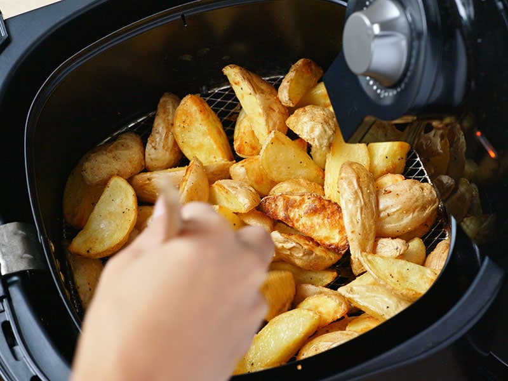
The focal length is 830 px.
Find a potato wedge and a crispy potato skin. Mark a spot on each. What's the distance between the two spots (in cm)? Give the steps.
Potato wedge: at (357, 211), depth ≈ 47.9 cm
Crispy potato skin: at (309, 217), depth ≈ 49.0 cm
Offset across the image ≈ 2.7 cm
Depth offset = 49.0 − 47.9 = 1.1 cm
Total distance = √(offset across the image² + depth offset²) = √(2.7² + 1.1²) = 2.9 cm
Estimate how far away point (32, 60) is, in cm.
51.7
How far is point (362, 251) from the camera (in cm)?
47.8
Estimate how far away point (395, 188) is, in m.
0.493
